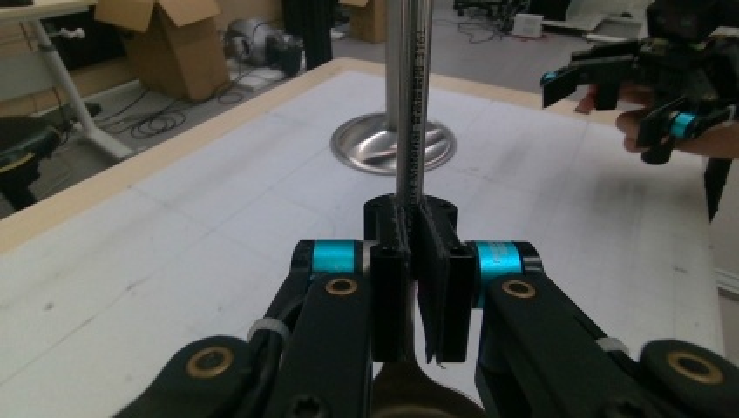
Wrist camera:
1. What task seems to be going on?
Moving a metal utensil at a metal stand
2. Guess how far the point at <410, 112> is from the lens. Report lengths in centimetres. Tell me briefly.
Its depth is about 8.9 centimetres.
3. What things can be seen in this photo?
A black gripper with blue parts, a metal utensil, a round metal base with a pole, a white-topped table, a second gripper near a hand, cardboard boxes and cables on the floor.
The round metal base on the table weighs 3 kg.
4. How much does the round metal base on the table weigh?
3 kg
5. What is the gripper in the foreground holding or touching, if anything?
The metal handle of a utensil
